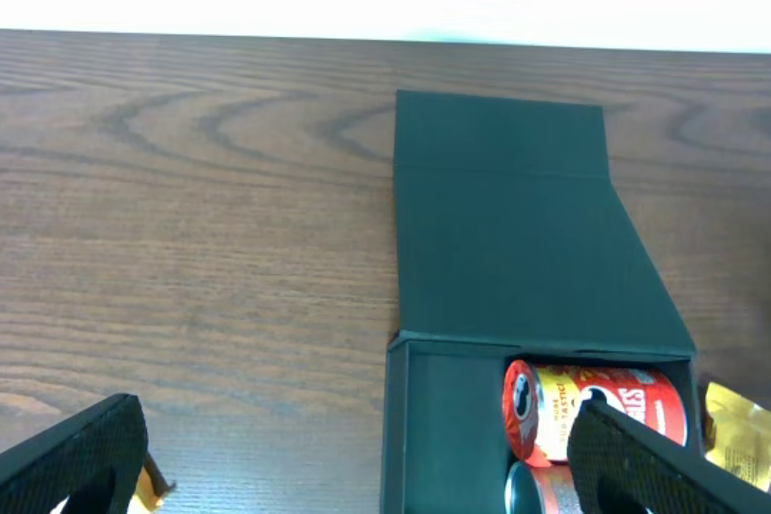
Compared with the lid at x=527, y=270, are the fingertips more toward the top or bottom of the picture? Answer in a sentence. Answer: The fingertips are nearer the bottom of the picture than the lid at x=527, y=270.
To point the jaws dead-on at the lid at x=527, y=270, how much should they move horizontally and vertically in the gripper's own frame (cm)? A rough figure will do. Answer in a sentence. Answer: Move the gripper 13 cm to the right and 9 cm down.
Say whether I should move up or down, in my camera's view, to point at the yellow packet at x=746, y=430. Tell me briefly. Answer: Needs to go down.
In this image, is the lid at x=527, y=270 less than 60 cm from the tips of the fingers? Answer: Yes.
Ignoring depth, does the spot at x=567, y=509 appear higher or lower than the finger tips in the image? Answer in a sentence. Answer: In the image, the spot at x=567, y=509 appears lower than the finger tips.
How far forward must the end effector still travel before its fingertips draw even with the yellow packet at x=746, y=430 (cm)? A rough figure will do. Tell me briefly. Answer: Approximately 19 cm.
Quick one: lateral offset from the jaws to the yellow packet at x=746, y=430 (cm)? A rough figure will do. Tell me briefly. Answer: 31 cm to the right or so.
